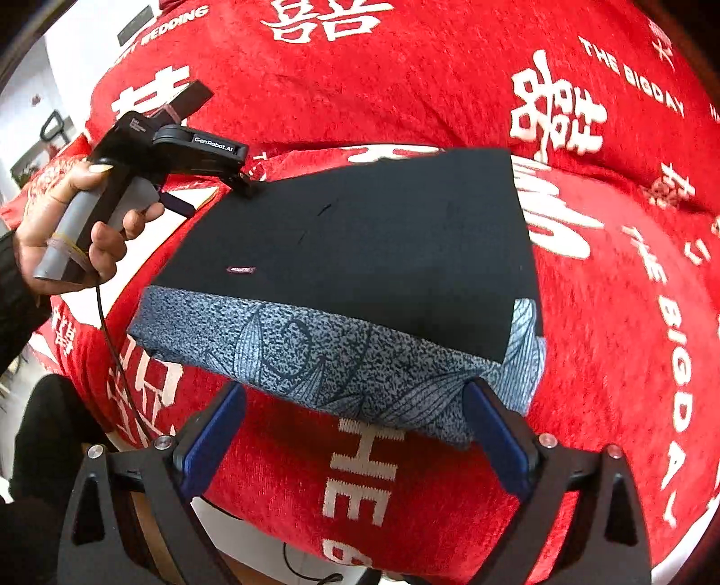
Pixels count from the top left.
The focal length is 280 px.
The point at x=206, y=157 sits 0.180 m from the camera.
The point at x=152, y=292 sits 0.161 m from the camera.
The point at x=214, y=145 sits 0.176 m from the camera.
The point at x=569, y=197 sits 0.251 m from the camera.
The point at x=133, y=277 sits 0.328 m from the camera.
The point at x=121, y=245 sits 0.157 m from the camera.
